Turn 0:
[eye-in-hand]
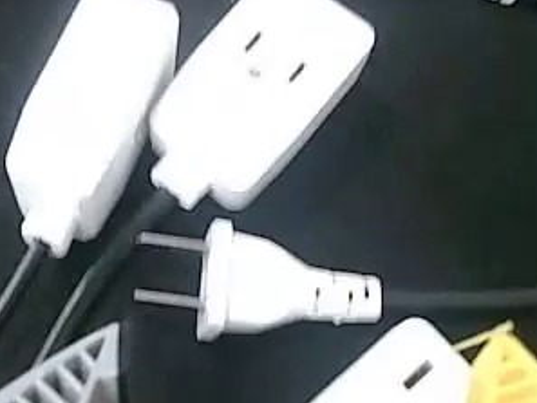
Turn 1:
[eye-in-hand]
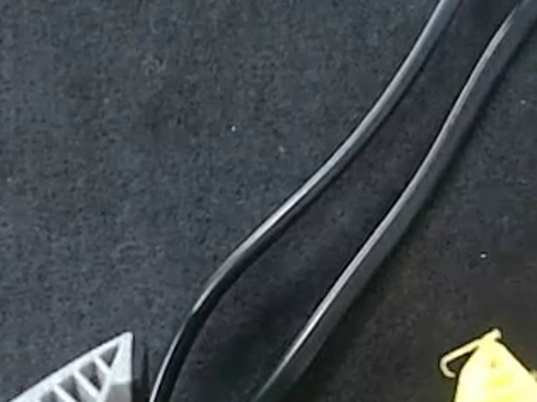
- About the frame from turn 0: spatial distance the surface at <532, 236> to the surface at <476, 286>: 2.0 centimeters
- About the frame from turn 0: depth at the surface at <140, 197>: 18.8 centimeters
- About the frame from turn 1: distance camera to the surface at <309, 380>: 14.0 centimeters
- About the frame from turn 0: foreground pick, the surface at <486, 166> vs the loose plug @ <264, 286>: the loose plug @ <264, 286>
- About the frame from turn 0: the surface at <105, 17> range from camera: 17.6 centimeters
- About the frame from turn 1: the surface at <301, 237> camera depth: 14.4 centimeters
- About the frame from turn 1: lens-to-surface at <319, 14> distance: 15.1 centimeters
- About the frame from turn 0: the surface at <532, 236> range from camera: 20.2 centimeters
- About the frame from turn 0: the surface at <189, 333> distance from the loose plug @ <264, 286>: 2.0 centimeters
